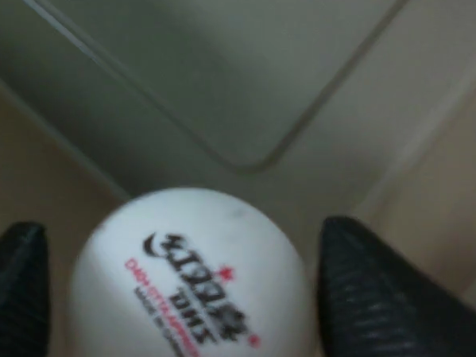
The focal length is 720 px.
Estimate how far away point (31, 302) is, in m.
0.11
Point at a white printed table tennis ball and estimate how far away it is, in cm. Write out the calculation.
Location: (189, 281)
Endpoints: (73, 273), (305, 273)
Span in pixels = 305 − 73 = 232 px
Actual span ≈ 3.4 cm
Depth = focal length × actual span / span in pixels = 720 × 3.4 / 232 = 10.6 cm
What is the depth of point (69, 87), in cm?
25.6
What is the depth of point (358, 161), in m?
0.23
